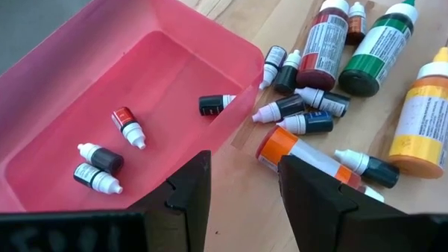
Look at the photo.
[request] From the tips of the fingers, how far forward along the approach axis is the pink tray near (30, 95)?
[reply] The pink tray near (30, 95): 0.153 m.
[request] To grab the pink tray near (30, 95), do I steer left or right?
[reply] The answer is left.
